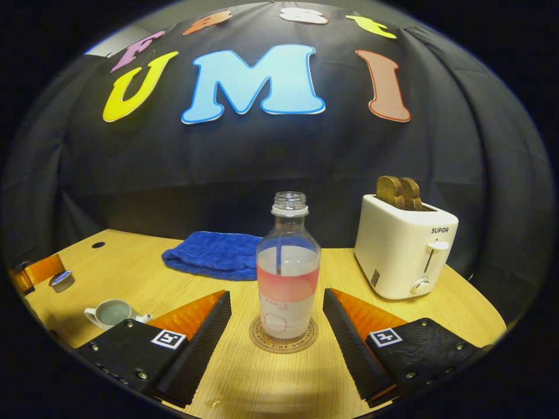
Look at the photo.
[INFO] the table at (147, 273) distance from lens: 291 mm
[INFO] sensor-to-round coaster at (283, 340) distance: 159 mm
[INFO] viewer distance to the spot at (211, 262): 313 mm
